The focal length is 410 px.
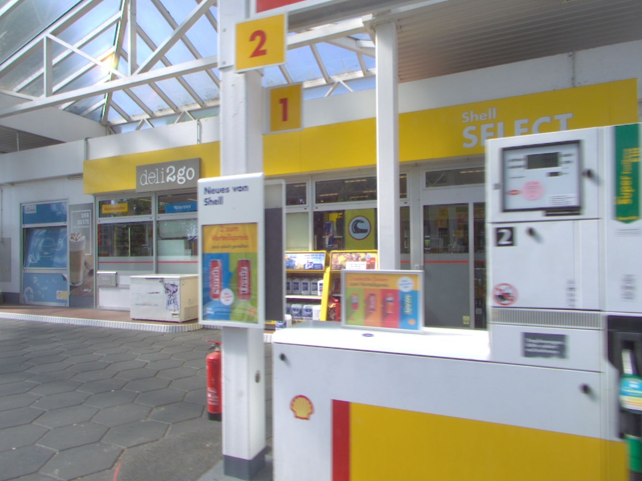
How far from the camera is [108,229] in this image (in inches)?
432

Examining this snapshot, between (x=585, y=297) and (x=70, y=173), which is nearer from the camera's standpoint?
(x=585, y=297)

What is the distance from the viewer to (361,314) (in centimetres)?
656

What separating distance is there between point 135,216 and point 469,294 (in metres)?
7.60

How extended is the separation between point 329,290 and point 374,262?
35.3 inches

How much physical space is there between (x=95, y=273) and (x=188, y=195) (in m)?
3.04

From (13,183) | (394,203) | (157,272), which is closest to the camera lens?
(394,203)

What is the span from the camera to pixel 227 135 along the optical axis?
251 cm

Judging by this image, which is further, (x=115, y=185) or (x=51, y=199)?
(x=51, y=199)

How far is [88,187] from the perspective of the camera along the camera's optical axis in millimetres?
9807

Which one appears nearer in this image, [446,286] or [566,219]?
[566,219]

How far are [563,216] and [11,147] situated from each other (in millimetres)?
16237

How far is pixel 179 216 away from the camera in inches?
361

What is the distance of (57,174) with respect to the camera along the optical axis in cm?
1045

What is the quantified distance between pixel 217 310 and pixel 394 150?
16.4ft

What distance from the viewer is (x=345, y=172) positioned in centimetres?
769

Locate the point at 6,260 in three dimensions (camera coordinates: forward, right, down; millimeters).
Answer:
(11450, -9226, 566)

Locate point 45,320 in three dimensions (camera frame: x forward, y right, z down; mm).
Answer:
(8951, -6295, 1756)

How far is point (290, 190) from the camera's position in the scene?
2581 mm

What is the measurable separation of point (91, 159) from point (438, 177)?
817 centimetres

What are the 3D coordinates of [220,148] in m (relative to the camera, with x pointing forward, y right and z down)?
(2.41, -0.60, -0.53)

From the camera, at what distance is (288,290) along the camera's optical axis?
256 centimetres

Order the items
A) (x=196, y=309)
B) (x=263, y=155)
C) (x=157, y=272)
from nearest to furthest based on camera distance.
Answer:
(x=263, y=155) < (x=196, y=309) < (x=157, y=272)
